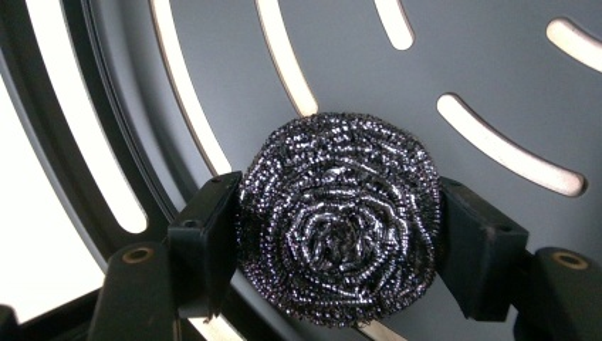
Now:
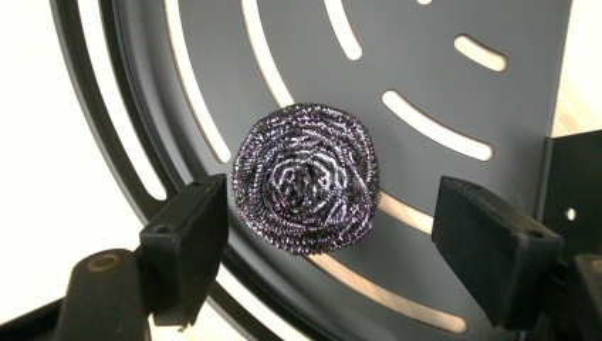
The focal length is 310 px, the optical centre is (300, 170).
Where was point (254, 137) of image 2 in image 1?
[268, 163]
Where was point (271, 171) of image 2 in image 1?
[295, 217]
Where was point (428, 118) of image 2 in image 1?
[498, 134]
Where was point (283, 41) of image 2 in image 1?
[306, 20]
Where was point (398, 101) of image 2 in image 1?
[458, 110]
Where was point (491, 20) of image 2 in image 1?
out of view
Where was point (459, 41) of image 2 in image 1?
[554, 28]
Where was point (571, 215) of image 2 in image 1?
out of view
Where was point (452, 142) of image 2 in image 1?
[529, 168]
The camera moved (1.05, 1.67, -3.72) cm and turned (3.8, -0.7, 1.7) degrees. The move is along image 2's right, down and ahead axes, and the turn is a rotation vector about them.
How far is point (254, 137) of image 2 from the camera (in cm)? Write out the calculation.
In image 1: (268, 163)
Lens distortion: small
Without the rotation = (268, 163) rotated by (-3.8, 0.7, -1.7) degrees = (272, 184)
Parallax in y = 184 - 137 = 47 px
Pixels from centre = 184 - 170 = 14 px
Depth = (focal length × move down - pixels from centre × move ahead) / parallax = (310 × 1.67 - 14 × (-3.72)) / 47 = (517.7 - (-52.08)) / 47 = 569.78 / 47 = 12.1 cm
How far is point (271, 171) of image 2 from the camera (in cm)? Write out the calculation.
In image 1: (295, 217)
Lens distortion: small
Without the rotation = (295, 217) rotated by (-3.8, 0.7, -1.7) degrees = (300, 238)
Parallax in y = 238 - 171 = 67 px
Pixels from centre = 238 - 170 = 68 px
Depth = (focal length × move down - pixels from centre × move ahead) / parallax = (310 × 1.67 - 68 × (-3.72)) / 67 = (517.7 - (-252.96)) / 67 = 770.66 / 67 = 11.5 cm
